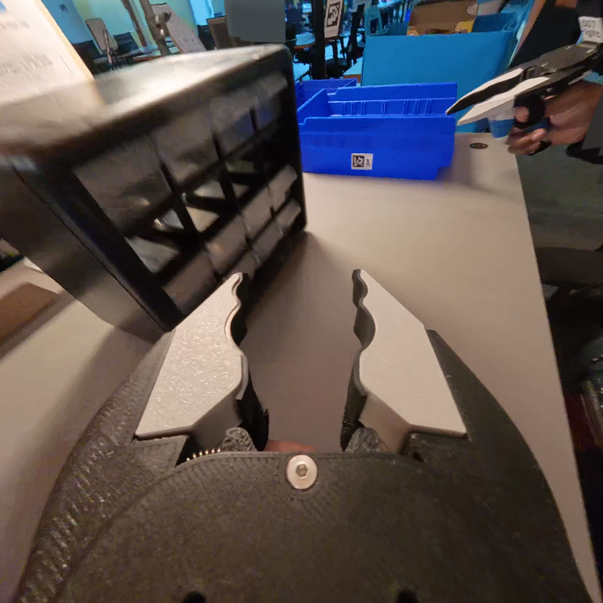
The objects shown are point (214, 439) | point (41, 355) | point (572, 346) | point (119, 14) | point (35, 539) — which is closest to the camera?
point (214, 439)

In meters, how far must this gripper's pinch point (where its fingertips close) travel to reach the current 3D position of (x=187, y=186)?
0.121

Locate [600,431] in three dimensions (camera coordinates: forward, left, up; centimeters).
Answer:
(23.6, -28.0, -12.2)

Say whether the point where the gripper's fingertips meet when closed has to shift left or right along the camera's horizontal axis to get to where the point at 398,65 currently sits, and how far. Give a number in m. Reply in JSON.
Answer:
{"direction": "right", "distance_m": 0.286}

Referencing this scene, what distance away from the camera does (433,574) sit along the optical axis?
3.9cm

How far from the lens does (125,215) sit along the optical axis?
153 mm

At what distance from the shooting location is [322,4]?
1.176 meters

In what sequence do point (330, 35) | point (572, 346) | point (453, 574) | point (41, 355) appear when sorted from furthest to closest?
point (330, 35), point (572, 346), point (41, 355), point (453, 574)

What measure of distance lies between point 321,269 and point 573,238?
1.978m

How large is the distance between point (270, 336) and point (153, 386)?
0.712 ft

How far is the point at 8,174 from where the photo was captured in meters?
0.120

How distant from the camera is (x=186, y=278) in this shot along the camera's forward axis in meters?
0.213

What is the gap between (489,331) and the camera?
26.5 cm

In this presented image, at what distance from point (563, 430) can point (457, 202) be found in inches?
13.73

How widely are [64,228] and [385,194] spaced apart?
0.453 metres

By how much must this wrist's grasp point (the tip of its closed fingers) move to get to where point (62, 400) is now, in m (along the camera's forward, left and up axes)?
(0.111, 0.249, -0.119)

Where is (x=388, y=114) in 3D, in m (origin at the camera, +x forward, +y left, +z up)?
(0.572, -0.198, 0.423)

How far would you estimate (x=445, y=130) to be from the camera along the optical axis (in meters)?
0.402

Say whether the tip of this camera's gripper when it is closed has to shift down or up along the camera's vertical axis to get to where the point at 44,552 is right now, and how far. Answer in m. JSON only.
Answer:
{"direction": "down", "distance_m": 0.060}

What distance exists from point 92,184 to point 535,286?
1.364 ft

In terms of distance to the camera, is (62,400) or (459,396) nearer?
(459,396)

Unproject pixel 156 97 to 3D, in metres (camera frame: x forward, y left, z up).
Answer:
(0.152, 0.087, 0.122)

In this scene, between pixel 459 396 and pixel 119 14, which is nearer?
pixel 459 396

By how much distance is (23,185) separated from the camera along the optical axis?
4.80 inches

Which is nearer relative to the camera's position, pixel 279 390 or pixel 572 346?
pixel 279 390

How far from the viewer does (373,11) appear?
793 millimetres

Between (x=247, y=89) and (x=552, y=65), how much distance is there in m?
0.418
